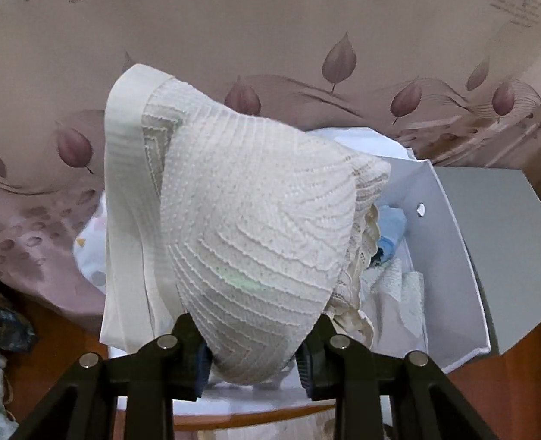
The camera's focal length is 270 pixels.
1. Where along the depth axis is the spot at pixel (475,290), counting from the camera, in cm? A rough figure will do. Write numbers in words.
eighteen centimetres
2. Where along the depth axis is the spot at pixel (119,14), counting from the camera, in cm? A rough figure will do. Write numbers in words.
twenty centimetres
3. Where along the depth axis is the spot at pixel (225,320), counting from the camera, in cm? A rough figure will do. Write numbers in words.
eight centimetres
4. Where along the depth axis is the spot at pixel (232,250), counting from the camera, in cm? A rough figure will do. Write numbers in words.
seven centimetres
